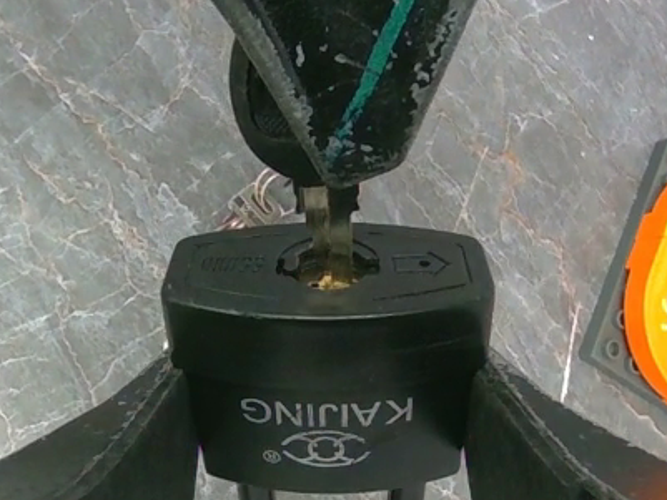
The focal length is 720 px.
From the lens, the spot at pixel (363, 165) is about 10.5 centimeters away.
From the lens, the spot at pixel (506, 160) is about 34.2 centimeters away.
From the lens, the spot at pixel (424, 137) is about 32.6 centimeters away.
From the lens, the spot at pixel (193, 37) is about 29.0 centimeters away.
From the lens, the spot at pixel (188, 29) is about 29.0 centimeters away.
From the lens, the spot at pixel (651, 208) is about 36.2 centimeters away.
